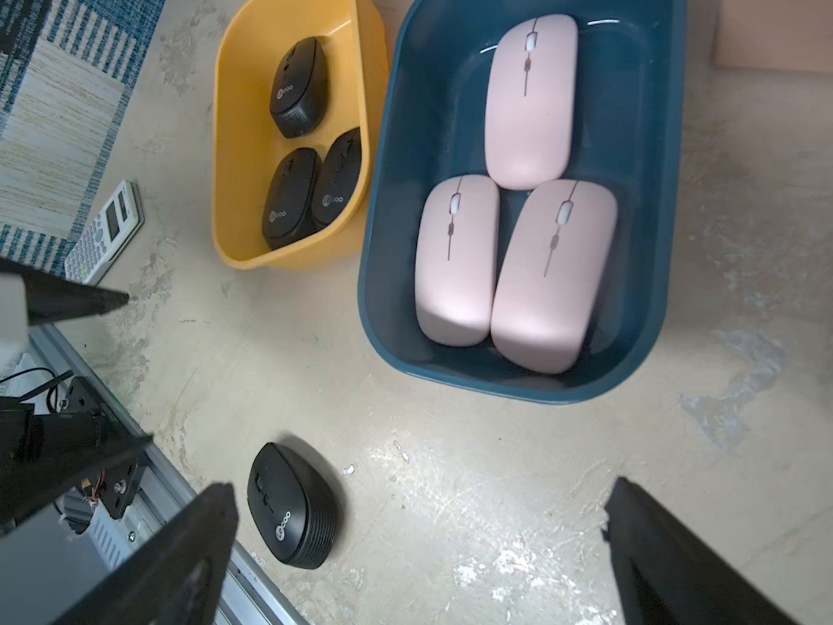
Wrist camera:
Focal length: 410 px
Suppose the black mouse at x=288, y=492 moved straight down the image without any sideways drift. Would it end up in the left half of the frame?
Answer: yes
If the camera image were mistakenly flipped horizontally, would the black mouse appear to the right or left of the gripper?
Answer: right
